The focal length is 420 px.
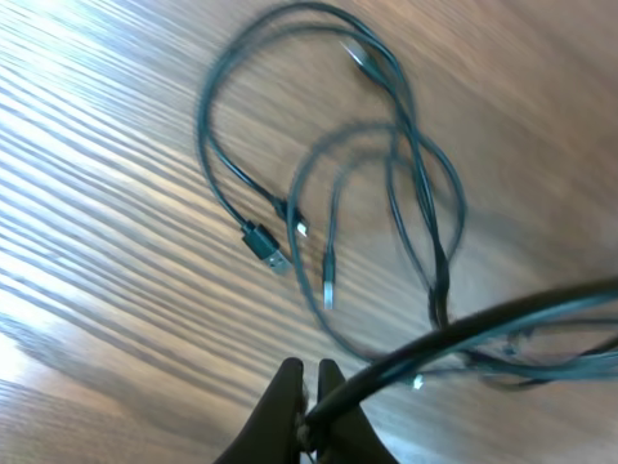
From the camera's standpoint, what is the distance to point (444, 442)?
0.960 ft

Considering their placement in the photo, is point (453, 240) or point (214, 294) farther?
point (453, 240)

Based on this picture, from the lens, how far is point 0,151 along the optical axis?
20.5cm

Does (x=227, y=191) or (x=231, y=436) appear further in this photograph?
(x=231, y=436)

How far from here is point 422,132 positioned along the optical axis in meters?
0.250

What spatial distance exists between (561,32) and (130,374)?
0.333 metres

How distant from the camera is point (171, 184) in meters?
0.225

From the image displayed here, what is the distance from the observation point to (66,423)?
234 mm

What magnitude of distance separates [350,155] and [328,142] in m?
0.015

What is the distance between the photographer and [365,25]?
0.232m

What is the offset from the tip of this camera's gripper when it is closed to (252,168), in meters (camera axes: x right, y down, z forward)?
(-0.031, -0.069, 0.137)

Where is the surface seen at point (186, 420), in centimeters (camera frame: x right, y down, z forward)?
(-7.3, 11.3, 24.9)

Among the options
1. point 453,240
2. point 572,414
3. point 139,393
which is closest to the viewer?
point 139,393

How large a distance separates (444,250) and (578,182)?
0.108m

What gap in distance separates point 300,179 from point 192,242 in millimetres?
70

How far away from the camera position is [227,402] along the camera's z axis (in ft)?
0.829

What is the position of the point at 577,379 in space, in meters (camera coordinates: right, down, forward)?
(0.203, 0.111, 0.309)

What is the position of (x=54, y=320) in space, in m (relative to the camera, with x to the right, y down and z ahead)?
(-0.136, 0.047, 0.224)

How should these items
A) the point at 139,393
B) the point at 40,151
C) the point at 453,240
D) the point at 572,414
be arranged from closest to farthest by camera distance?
1. the point at 40,151
2. the point at 139,393
3. the point at 453,240
4. the point at 572,414

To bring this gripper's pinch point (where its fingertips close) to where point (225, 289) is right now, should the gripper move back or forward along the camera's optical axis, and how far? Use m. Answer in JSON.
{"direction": "forward", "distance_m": 0.145}

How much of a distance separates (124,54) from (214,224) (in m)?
0.097

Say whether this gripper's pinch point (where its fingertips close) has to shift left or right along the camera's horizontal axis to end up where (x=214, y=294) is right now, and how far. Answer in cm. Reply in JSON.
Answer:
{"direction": "left", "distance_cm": 5.4}

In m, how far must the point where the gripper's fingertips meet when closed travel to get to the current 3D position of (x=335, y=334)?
0.168

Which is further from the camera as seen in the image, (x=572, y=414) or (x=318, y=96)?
(x=572, y=414)

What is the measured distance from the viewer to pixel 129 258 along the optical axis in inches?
8.91

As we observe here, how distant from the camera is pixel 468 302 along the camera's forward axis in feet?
0.908

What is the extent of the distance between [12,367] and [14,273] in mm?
52
